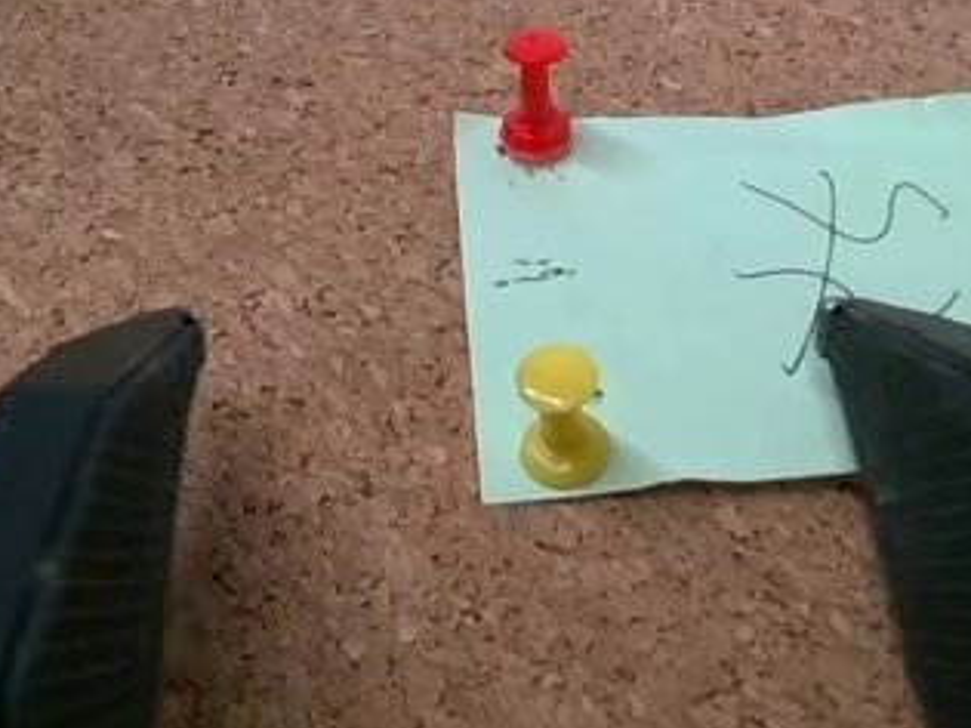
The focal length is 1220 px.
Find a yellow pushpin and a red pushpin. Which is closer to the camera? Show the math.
Yellow pushpin: pixel (565, 414), depth ~ 10.3 cm
Red pushpin: pixel (534, 91), depth ~ 13.1 cm
Comparison: 10.3 < 13.1
Closer: yellow pushpin
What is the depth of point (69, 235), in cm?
13.0
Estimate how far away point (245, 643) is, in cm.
9.7
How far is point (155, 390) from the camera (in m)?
0.09
